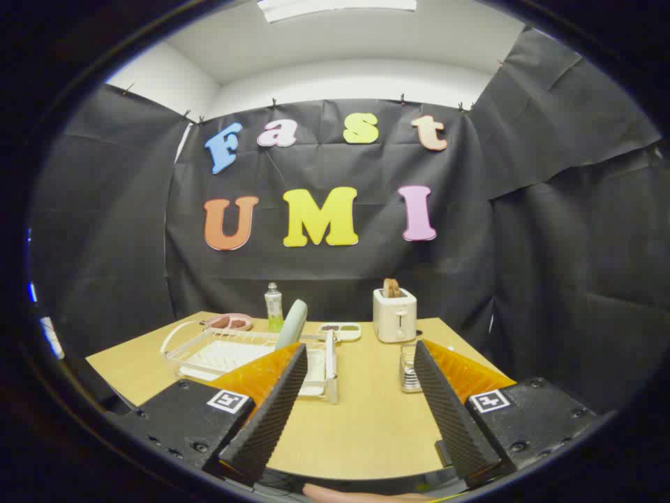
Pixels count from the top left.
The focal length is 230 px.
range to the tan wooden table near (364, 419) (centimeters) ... 26.6
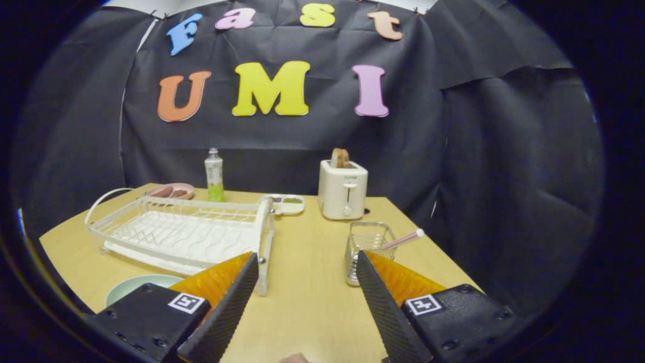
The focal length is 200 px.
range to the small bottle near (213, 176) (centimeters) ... 57.9
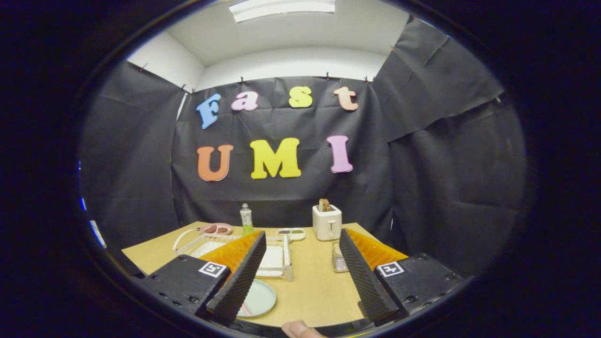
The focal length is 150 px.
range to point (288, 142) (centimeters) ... 104.1
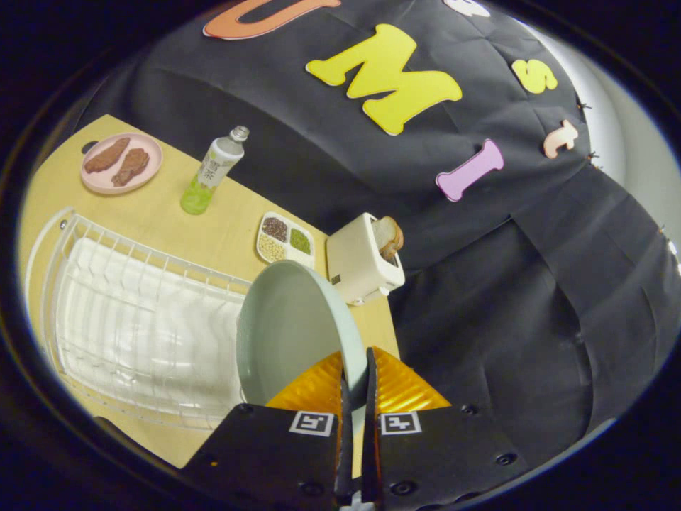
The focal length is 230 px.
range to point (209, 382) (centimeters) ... 24.1
